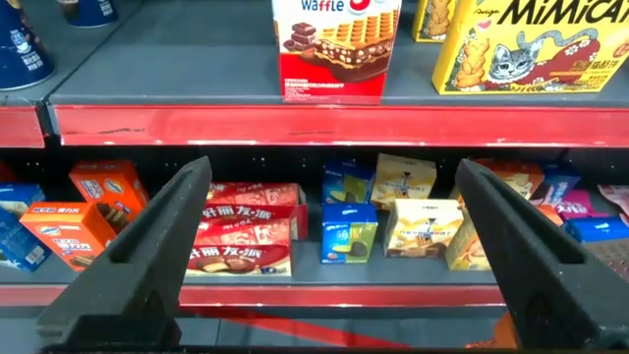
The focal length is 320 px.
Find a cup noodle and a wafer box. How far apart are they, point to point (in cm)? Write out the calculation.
Cup noodle: pixel (335, 32), depth ≈ 26.9 cm
Wafer box: pixel (71, 226), depth ≈ 53.6 cm
Gap across the image ≈ 46.6 cm
Depth gap = 53.6 - 26.9 = 26.7 cm
Total distance = sqrt(gap across the image^2 + depth gap^2) = sqrt(46.6^2 + 26.7^2) = 53.7 cm
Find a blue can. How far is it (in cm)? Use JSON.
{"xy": [27, 68], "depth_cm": 33.4}
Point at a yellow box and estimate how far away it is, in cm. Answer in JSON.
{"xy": [527, 45], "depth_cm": 29.4}
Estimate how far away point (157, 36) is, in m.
0.430
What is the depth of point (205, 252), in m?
0.578
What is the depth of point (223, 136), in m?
0.327
